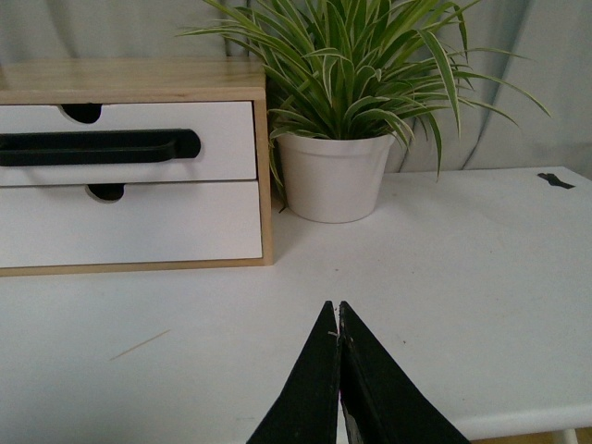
Q: Across and up/down, how far is the potted plant from where the TCP is pointing? I need it in centimetres. Round it. Leave out the unit. Count right and up as positive.
A: 6, 2
Q: distance camera the white pot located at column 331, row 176
I need it in centimetres. Round it. Leave out the unit.
A: 49
Q: Do you need to move left to be aligned with the white pot? Answer yes or no.
A: no
Q: fingertips to the potted plant, forward component along the tool axis only? I need it in centimetres. Round it. Leave out the unit.
A: 38
